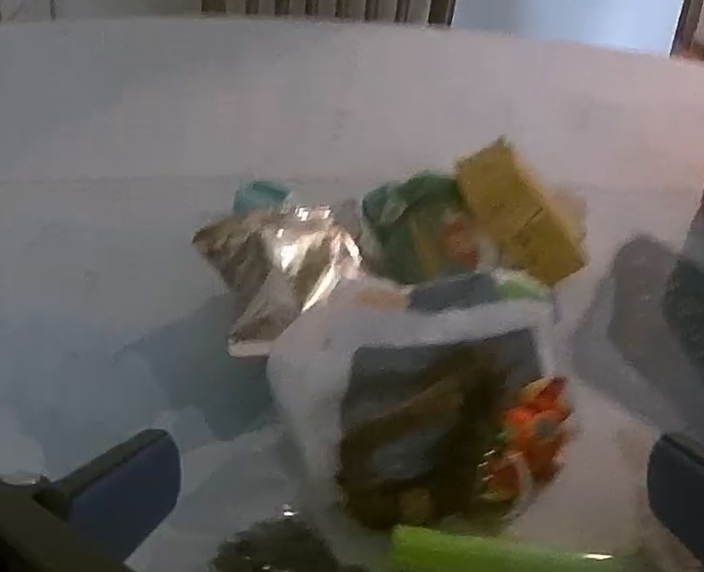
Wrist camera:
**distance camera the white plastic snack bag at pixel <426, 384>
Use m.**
about 0.255 m

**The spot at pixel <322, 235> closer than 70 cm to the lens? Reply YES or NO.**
YES

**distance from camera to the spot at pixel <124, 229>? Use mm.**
about 396 mm

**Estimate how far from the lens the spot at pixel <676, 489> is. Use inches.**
about 4.7 in

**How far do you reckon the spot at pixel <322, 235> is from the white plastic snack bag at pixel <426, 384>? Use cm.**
about 11.6 cm

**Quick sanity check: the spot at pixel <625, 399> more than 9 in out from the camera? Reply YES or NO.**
YES

